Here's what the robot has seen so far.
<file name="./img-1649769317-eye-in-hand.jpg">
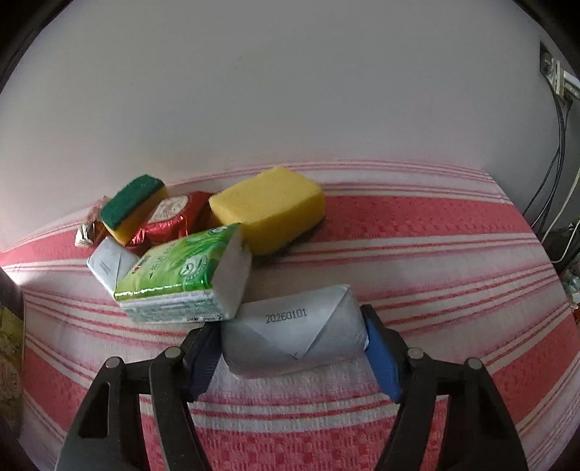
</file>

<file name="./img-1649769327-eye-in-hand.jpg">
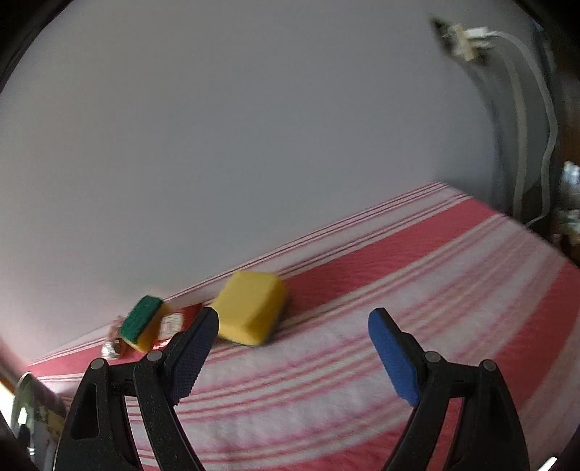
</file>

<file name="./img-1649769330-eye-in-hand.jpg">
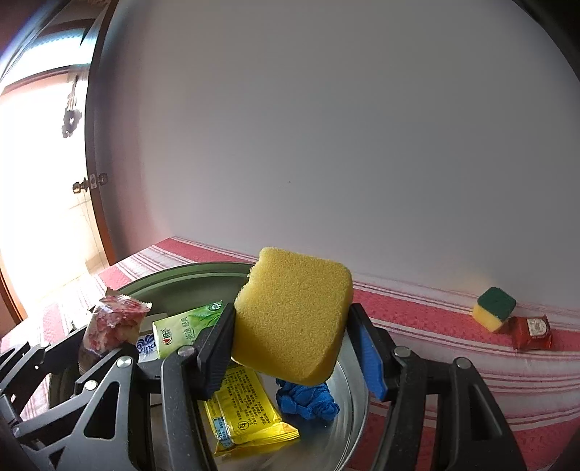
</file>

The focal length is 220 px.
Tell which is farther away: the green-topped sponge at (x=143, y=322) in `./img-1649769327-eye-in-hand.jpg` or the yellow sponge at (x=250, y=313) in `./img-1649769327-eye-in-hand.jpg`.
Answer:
The green-topped sponge
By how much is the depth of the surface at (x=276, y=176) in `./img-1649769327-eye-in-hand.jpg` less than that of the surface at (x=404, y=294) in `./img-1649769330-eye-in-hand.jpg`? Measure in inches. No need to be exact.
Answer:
2 inches
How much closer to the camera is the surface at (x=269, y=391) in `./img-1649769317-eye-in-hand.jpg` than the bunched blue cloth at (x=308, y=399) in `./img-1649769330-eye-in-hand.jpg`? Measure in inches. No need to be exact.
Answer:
2 inches
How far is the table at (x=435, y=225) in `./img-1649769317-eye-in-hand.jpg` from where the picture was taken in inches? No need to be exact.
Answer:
7 inches
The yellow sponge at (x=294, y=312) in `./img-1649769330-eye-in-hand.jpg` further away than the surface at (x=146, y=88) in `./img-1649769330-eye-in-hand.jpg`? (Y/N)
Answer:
N
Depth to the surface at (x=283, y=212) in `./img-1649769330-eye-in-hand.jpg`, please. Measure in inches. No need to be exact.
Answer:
15 inches
